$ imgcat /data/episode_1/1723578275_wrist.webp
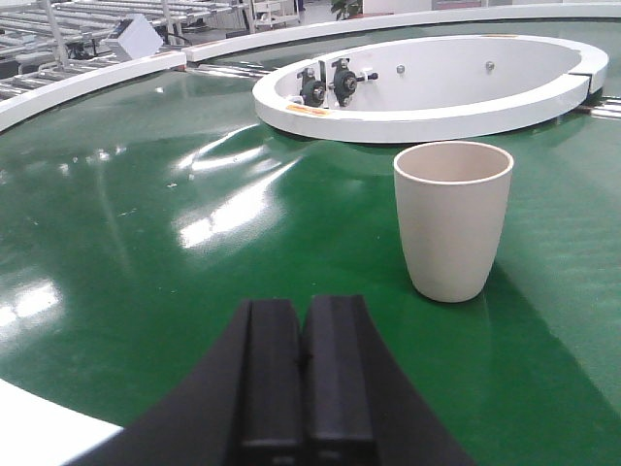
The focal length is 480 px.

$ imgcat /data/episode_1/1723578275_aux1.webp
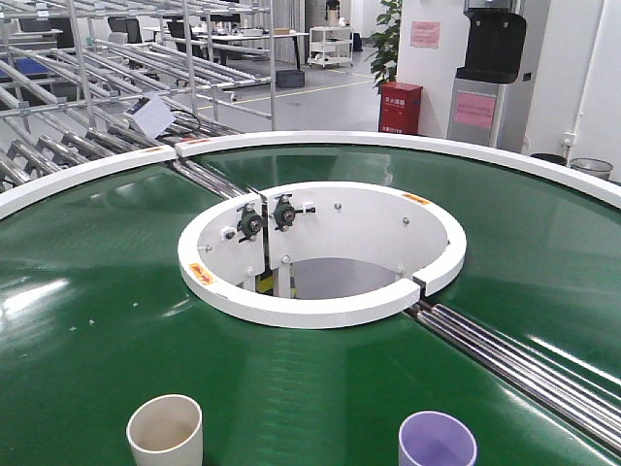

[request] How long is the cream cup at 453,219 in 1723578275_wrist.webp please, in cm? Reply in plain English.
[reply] around 11.7cm
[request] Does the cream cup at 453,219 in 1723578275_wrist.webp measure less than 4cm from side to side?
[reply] Nope
